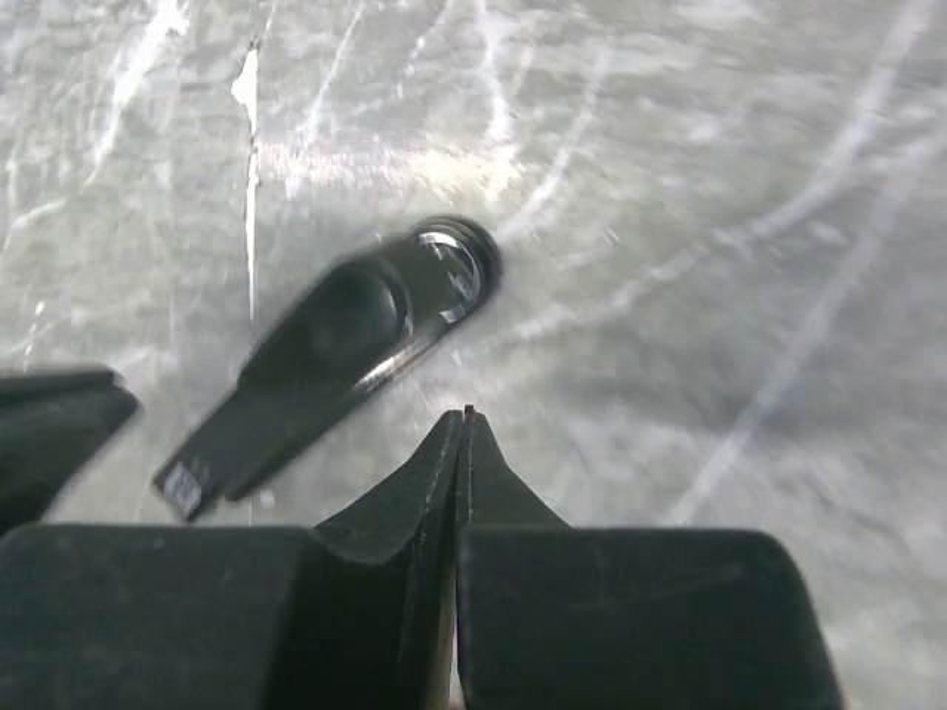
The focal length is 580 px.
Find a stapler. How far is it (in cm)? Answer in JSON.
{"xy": [333, 372], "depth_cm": 15.0}
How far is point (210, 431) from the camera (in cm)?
18.7
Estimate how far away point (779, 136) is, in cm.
17.8
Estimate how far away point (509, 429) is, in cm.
21.5
